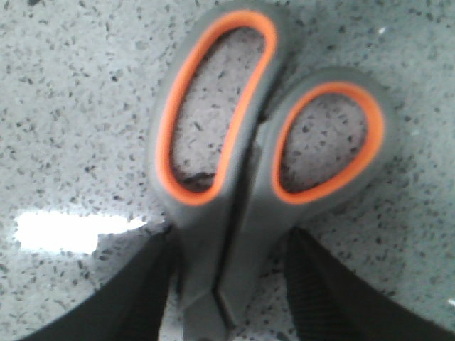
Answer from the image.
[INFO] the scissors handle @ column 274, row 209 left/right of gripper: right
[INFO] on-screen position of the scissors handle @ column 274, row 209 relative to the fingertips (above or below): above
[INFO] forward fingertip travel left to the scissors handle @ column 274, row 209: 0.5 cm
